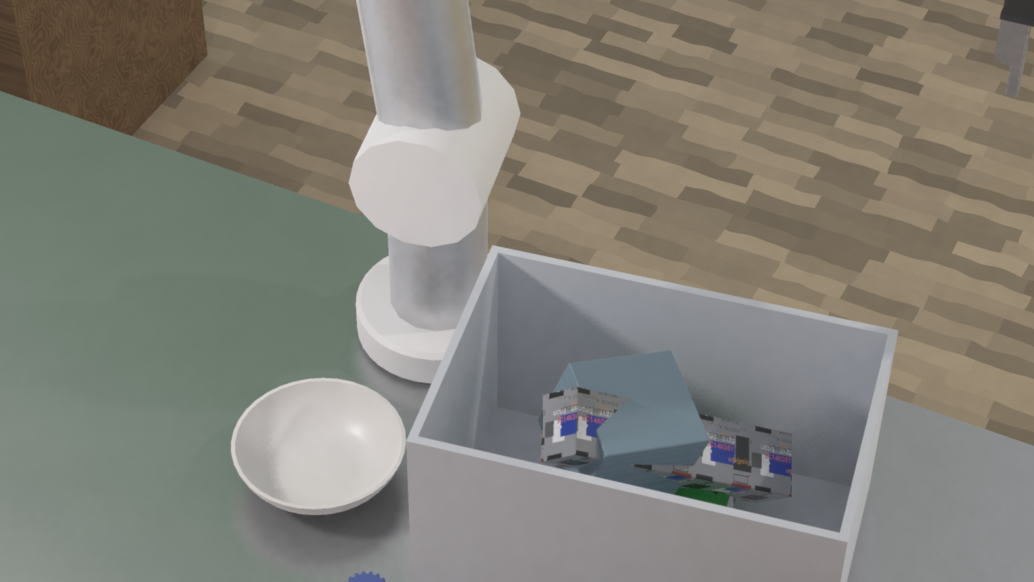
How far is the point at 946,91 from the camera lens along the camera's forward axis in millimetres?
3329

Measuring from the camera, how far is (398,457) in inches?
65.17

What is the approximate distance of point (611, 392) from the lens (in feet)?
5.016

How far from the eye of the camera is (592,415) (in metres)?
1.507

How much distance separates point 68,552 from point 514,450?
343 mm

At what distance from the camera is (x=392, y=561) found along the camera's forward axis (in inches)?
64.26

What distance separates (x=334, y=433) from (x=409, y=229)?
176 millimetres

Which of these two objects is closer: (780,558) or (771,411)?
(780,558)

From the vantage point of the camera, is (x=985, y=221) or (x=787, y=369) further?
(x=985, y=221)

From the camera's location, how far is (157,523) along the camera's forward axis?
5.432 feet

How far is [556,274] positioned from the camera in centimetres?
161.9

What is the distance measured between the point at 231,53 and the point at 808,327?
6.379ft

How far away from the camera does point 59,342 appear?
1.788m

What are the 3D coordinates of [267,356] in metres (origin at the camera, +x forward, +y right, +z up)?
(1.780, -0.200, -0.052)

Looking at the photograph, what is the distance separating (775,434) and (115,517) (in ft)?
1.621

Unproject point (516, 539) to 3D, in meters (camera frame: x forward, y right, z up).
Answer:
(1.528, 0.000, -0.171)

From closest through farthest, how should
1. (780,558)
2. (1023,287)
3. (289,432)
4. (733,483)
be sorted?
(780,558) < (733,483) < (289,432) < (1023,287)
